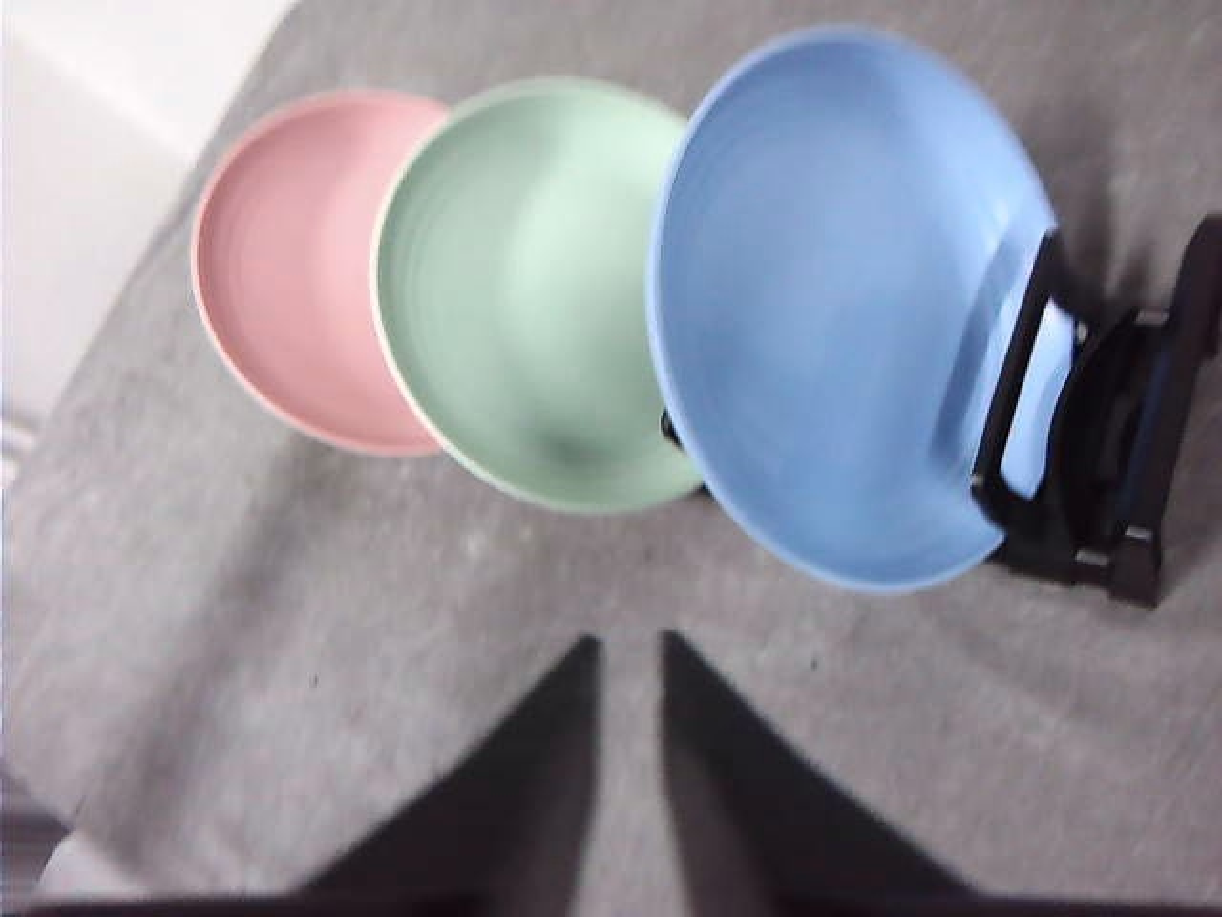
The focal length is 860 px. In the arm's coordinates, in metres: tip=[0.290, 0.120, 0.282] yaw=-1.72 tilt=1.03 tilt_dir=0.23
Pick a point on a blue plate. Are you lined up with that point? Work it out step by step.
Blue plate: pixel (841, 306)
Spot straight below the gripper: (995, 859)
Error right in the picture ≈ 0.001 m
Error up in the picture ≈ 0.184 m
Picture right, in the arm's axes = (cos(yaw), sin(yaw)) = (cos(-1.72), sin(-1.72)) = (-0.149, -0.989)
Picture up, in the arm's axes = (-sin(yaw), cos(yaw)) = (0.989, -0.149)
Move = error right × picture right + error up × picture up = 0.001 × (-0.149, -0.989) + 0.184 × (0.989, -0.149) = (0.182, -0.028) m
New position = tip + move = (0.290, 0.120) + (0.182, -0.028) = (0.472, 0.092) m
Distance to move = √(0.182² + (-0.028)²) = 0.184 m
Lined up (within 0.02 m)? 0.184 ≥ 0.02, so no
